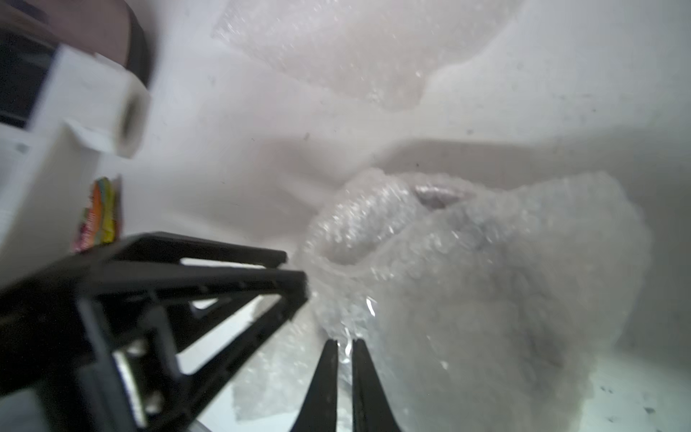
[request] what in-plane offset gets the end effector aligned with the bubble wrap at pixel column 368, row 48 in the wrist cam view
Reply in plain English.
[reply] Correction is 2.0 cm right and 11.4 cm up.
[request] From the tips of the fingers, how far forward along the approach axis is the bubble wrap at pixel column 368, row 48? Reply in plain English.
[reply] I'd say 18.4 cm.
